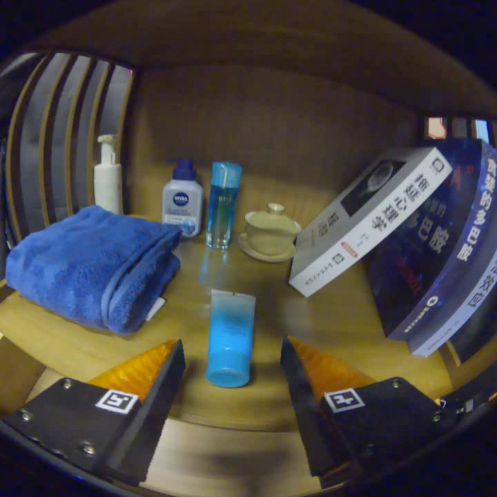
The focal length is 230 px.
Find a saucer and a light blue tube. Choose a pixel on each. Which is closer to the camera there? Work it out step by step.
Saucer: at (271, 259), depth ≈ 30.9 cm
Light blue tube: at (230, 338), depth ≈ 15.7 cm
Depths: 15.7 < 30.9
Closer to the camera: light blue tube
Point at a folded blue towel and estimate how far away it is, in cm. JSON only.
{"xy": [94, 266], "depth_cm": 16.3}
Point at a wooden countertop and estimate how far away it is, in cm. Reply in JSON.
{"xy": [328, 324], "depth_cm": 22.5}
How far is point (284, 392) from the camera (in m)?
0.148
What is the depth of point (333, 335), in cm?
21.1
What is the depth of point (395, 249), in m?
0.258
